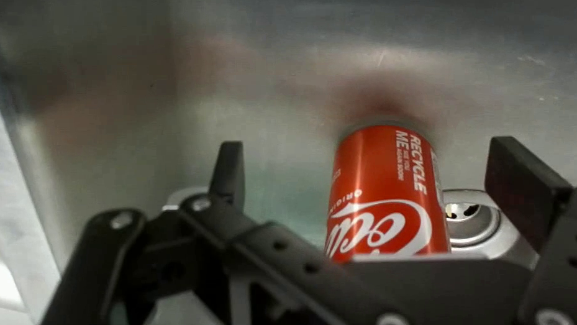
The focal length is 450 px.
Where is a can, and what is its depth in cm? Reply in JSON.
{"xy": [387, 222], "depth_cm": 19.3}
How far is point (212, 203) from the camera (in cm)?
11.3
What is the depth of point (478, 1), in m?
0.20
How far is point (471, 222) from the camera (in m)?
0.32
